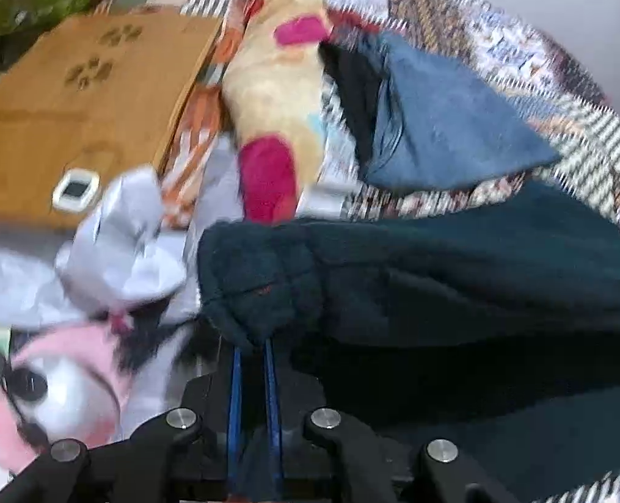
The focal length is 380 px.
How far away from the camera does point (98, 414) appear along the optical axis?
236 mm

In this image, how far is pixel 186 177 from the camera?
41.7cm

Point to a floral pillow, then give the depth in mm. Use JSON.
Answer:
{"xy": [283, 89], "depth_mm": 433}

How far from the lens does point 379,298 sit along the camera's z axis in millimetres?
124

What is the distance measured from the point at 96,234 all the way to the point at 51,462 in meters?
0.256

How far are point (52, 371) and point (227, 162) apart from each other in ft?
0.932

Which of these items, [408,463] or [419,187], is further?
[419,187]

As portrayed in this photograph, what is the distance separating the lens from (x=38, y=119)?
0.367 meters

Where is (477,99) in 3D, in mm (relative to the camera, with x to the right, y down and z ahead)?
(250, -217, 477)

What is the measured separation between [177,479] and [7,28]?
1574 millimetres

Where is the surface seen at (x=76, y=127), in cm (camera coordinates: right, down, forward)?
(-27.6, -15.2, 37.0)

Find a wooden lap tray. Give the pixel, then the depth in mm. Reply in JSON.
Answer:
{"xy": [68, 114], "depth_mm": 380}

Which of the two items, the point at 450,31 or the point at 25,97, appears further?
the point at 450,31

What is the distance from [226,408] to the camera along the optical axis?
3.13 inches

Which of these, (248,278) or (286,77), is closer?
(248,278)

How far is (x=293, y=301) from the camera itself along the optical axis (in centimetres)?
12.0

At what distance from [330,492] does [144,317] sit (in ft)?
0.983

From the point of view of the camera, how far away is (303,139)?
37.2 cm

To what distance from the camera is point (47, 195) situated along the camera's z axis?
31.3 cm
